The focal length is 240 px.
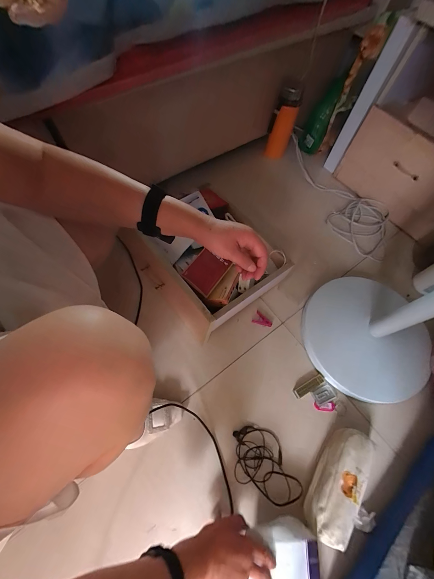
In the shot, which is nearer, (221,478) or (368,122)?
(221,478)

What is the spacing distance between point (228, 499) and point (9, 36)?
2.843 feet

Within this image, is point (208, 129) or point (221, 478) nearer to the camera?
point (221, 478)

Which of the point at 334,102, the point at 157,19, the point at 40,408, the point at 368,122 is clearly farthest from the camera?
the point at 334,102

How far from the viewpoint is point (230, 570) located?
0.365m

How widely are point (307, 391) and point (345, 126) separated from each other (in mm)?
878

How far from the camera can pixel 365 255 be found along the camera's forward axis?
775mm

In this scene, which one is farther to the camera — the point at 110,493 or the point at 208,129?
the point at 208,129

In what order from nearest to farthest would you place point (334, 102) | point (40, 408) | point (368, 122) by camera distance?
1. point (40, 408)
2. point (368, 122)
3. point (334, 102)

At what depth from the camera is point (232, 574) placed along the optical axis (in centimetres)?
36.4

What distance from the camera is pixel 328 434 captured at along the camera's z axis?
553 mm

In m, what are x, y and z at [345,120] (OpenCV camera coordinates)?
(0.437, -0.576, 0.829)

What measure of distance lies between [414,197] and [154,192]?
2.620 ft

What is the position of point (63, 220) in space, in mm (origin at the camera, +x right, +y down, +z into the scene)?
(-226, -102, 357)

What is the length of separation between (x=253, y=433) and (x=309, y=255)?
21.54 inches

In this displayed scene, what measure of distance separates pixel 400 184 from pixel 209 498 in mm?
976

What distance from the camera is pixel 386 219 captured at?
2.712ft

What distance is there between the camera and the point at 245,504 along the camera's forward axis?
483 millimetres

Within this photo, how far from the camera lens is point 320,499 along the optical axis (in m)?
0.465

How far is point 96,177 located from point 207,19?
446 millimetres

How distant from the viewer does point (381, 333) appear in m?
0.585

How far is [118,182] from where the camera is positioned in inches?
13.16

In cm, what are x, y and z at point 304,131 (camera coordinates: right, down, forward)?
(33.0, -59.1, 91.1)
